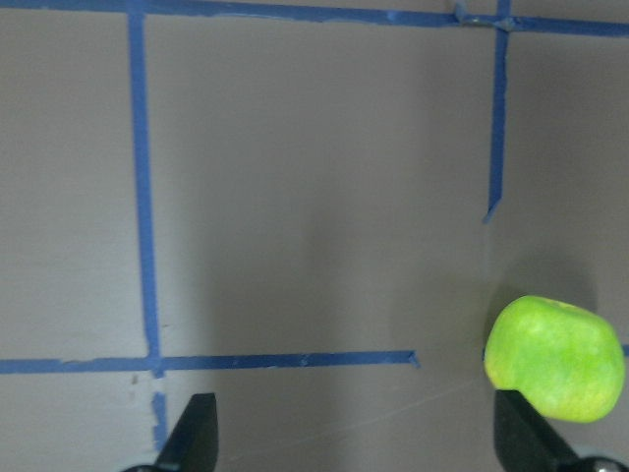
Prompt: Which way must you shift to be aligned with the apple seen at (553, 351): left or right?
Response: right

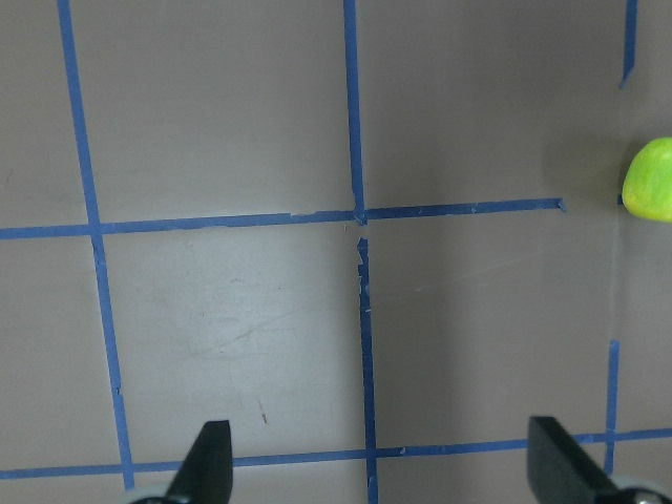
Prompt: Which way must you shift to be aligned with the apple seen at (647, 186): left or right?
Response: right

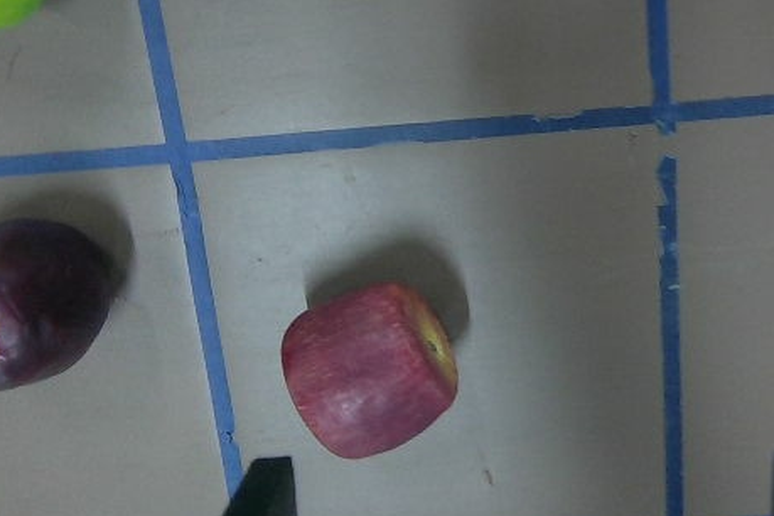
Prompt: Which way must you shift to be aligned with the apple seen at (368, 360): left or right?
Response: left

